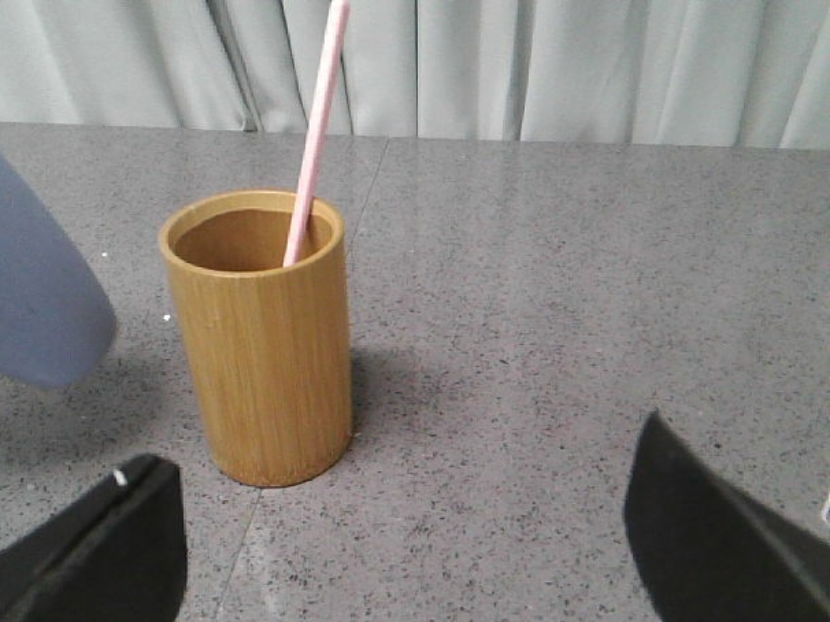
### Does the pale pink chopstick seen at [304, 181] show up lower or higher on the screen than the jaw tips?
Higher.

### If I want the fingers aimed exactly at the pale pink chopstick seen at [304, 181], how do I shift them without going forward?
4.3 centimeters left / 1.9 centimeters up.

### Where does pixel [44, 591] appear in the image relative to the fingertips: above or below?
Below.

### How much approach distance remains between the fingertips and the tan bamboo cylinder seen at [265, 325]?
16.8 centimeters.

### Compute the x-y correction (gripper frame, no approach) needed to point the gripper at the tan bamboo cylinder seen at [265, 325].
5.6 centimeters left / 3.5 centimeters down.

